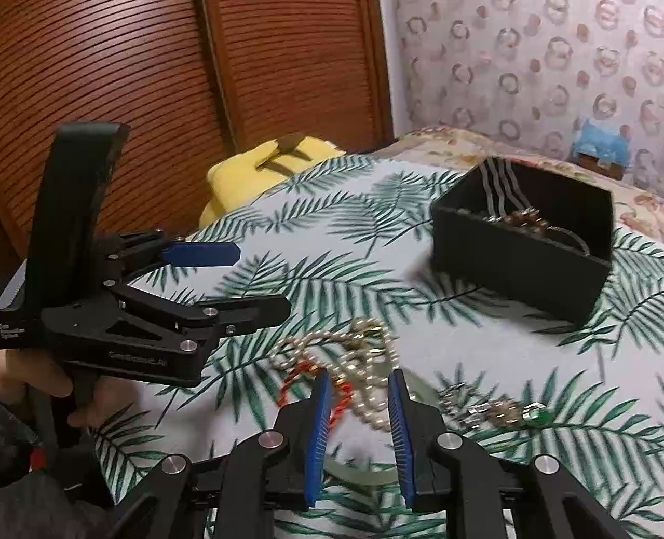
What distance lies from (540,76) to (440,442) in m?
2.151

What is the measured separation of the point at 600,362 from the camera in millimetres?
142

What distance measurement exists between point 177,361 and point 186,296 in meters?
0.184

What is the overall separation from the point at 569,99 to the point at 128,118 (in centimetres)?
212.1

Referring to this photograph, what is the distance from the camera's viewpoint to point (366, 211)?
0.330m

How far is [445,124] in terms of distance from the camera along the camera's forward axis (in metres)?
2.011

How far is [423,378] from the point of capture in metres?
0.169

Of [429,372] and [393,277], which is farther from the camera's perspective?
[393,277]

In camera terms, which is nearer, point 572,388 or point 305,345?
point 572,388

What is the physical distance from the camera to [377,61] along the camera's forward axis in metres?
1.176

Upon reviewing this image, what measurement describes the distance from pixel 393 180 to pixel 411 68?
207.9 cm

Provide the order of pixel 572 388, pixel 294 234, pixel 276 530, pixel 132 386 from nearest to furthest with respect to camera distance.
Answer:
pixel 276 530 → pixel 572 388 → pixel 132 386 → pixel 294 234

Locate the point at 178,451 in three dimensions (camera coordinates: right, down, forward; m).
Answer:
(-0.096, 0.107, 0.156)

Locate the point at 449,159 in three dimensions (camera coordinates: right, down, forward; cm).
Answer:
(44.2, -43.5, 112.2)

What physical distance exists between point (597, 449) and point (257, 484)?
169 mm

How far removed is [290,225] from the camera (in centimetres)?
33.7

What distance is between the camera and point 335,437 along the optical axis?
15.2 cm

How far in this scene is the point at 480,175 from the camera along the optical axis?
25.4 centimetres

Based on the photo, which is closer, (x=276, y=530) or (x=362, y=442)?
(x=276, y=530)

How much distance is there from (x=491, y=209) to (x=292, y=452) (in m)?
0.259

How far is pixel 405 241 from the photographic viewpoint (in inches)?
10.90

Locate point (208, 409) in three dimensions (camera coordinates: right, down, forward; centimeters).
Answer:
(-8.0, 8.6, 17.8)

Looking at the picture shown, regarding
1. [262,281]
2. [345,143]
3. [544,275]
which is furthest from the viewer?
[345,143]
